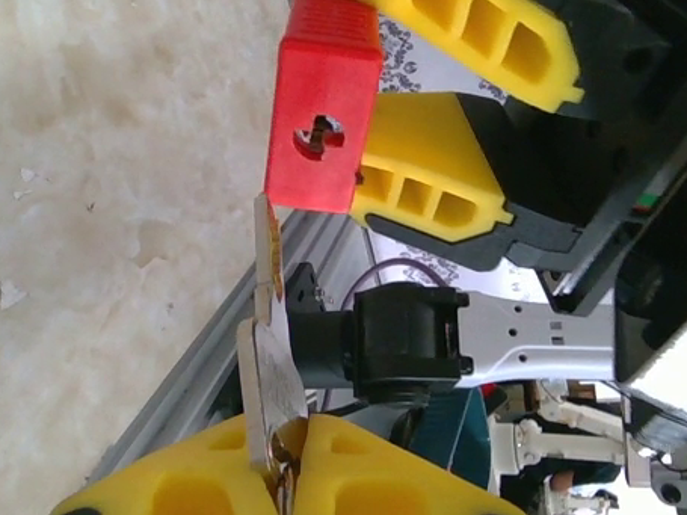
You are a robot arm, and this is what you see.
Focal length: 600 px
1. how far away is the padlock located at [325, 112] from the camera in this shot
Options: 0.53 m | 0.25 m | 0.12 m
0.12 m
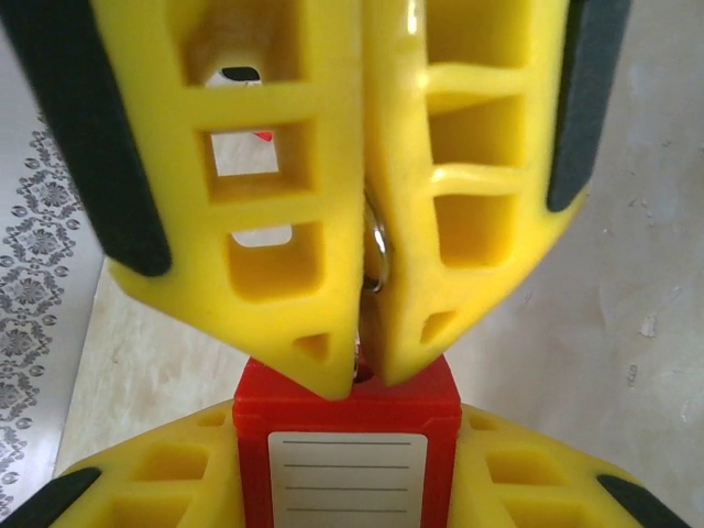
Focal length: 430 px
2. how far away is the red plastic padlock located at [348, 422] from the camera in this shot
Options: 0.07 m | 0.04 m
0.07 m
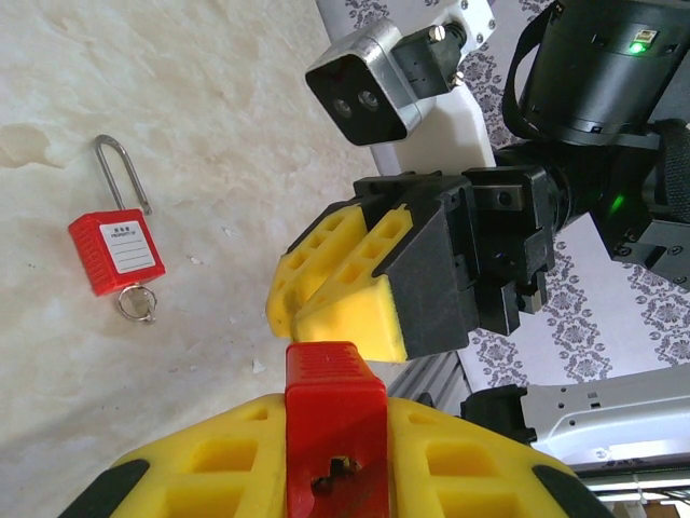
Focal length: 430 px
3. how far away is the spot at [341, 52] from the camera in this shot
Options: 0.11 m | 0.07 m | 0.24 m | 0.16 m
0.16 m
